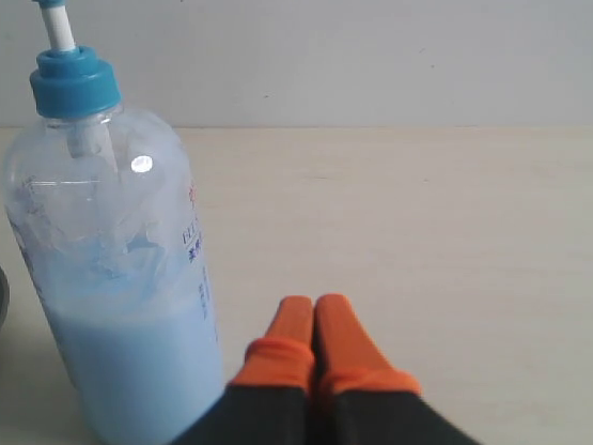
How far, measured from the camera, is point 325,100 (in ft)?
2.224

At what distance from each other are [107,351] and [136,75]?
50.1cm

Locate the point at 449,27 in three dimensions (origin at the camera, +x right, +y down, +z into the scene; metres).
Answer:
(0.180, -0.229, 0.606)

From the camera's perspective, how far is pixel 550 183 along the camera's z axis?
1.809 feet

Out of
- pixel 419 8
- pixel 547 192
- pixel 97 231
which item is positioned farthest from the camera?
pixel 419 8

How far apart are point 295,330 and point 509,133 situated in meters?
0.634

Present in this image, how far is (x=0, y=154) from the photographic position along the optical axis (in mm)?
683

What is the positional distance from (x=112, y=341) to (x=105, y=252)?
0.052 metres

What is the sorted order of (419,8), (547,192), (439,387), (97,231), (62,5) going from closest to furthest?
(62,5) → (97,231) → (439,387) → (547,192) → (419,8)

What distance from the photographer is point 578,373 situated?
0.350 metres

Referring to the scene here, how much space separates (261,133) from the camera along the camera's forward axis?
697mm

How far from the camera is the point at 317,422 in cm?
10.9

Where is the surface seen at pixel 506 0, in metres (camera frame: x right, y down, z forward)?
(0.238, -0.251, 0.581)

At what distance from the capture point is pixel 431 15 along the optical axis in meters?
0.600

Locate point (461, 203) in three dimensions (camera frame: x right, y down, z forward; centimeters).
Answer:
(16.5, -1.9, 52.6)

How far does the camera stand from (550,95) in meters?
0.641

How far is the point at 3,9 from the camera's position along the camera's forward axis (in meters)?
0.657

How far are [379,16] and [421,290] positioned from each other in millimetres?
349

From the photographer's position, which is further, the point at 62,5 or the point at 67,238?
the point at 67,238

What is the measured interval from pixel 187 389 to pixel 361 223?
0.828 feet

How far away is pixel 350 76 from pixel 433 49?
104 millimetres

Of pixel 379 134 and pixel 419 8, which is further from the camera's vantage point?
pixel 379 134

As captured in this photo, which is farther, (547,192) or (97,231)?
(547,192)
